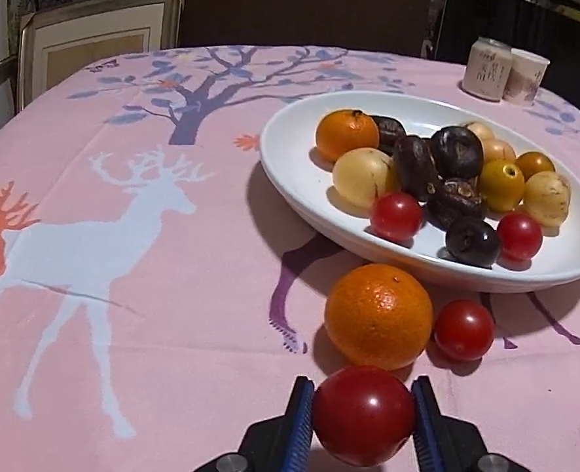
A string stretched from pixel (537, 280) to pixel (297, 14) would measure 1306 millimetres.
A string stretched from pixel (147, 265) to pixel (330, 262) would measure 103 millimetres.
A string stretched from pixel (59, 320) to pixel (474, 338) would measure 203 millimetres.
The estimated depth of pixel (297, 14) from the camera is 1216 millimetres.
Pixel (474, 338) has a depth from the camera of 162 millimetres.
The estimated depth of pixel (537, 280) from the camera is 167 millimetres.
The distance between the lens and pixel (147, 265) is 216 millimetres.
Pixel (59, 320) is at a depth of 181 millimetres.
